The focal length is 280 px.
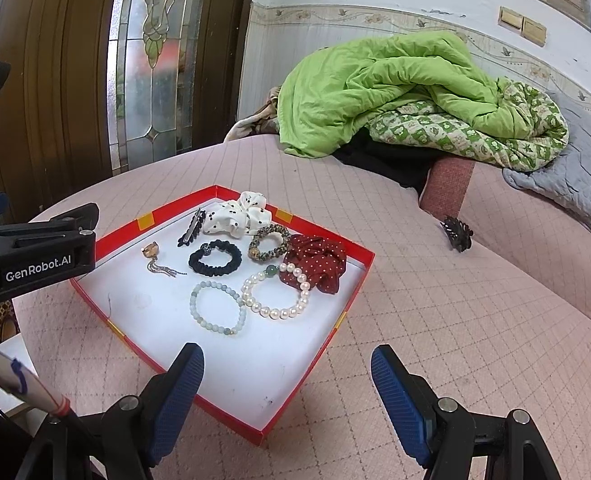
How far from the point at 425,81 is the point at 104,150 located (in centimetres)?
96.8

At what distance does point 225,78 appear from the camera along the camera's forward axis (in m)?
1.003

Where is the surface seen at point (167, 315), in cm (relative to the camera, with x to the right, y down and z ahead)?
(-12.0, 6.8, 23.3)

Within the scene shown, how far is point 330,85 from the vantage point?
0.675m

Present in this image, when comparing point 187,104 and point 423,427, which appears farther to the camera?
point 187,104

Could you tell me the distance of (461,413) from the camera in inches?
2.42

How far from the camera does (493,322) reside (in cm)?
31.7

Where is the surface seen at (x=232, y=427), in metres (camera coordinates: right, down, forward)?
(-0.044, 0.129, 0.157)

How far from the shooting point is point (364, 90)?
2.074 feet

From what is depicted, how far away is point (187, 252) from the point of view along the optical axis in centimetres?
31.0

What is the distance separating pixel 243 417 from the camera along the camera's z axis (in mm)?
170

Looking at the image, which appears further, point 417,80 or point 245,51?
point 245,51

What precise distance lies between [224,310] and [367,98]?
0.638 m

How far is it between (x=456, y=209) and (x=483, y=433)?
25.28 inches

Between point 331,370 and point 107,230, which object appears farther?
point 107,230

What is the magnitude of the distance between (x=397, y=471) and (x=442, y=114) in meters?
0.768

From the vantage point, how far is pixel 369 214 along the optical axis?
514 mm

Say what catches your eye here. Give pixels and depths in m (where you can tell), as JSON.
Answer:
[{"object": "black scrunchie", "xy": [215, 258], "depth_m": 0.307}, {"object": "pearl bracelet", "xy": [276, 294]}, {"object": "black hair clip", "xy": [192, 233], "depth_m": 0.331}, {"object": "pale green bead bracelet", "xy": [217, 307]}, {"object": "white dotted scrunchie", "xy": [238, 217], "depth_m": 0.326}, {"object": "red dotted scrunchie", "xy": [315, 265], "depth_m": 0.291}]
